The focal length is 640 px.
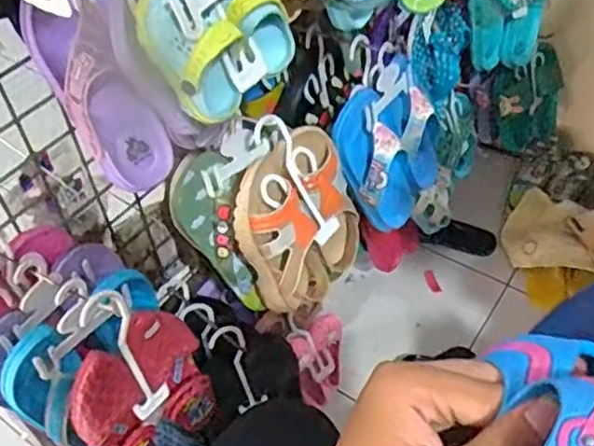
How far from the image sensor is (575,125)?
139.8cm

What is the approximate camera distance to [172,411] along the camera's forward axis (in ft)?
2.265

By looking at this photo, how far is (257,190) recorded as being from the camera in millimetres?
687

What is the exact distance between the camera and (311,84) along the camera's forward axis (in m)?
0.834

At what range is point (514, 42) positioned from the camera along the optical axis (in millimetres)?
1180

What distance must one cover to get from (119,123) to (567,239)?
39.76 inches

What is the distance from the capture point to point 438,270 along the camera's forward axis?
1362mm

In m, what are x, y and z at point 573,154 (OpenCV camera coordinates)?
(0.628, -0.156, 1.448)

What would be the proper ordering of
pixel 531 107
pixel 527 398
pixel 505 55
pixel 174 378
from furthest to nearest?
pixel 531 107 → pixel 505 55 → pixel 174 378 → pixel 527 398

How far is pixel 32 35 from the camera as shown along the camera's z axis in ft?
1.783

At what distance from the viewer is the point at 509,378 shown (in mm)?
291

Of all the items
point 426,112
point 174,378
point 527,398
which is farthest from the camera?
point 426,112

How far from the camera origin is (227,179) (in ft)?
2.396

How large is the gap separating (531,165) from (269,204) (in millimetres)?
934

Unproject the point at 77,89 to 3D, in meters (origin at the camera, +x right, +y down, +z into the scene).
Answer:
(-0.183, -0.112, 0.531)

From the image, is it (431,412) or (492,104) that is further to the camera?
(492,104)

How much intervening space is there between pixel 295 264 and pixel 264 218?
0.068m

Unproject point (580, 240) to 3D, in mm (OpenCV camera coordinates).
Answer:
(565, 34, 1269)

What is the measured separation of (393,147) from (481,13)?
0.468m

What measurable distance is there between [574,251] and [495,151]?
0.332 metres

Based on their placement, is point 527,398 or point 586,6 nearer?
point 527,398

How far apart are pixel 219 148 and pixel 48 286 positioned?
0.233 metres
